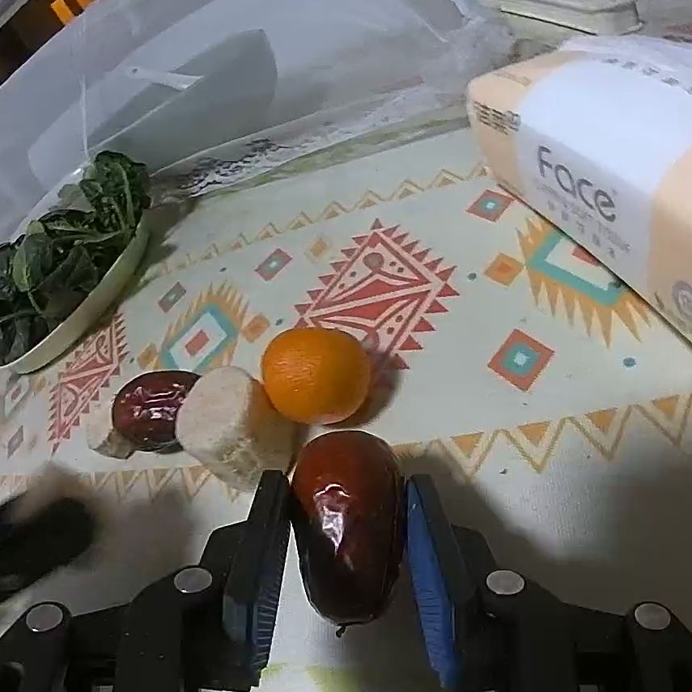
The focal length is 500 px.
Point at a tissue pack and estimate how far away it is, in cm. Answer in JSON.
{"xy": [664, 187], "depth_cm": 10.4}
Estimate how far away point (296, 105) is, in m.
0.29
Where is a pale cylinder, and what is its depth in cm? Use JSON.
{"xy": [231, 423], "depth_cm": 15.1}
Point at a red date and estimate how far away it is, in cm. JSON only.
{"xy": [152, 409], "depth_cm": 18.2}
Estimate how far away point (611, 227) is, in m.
0.13
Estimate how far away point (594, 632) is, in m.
0.06
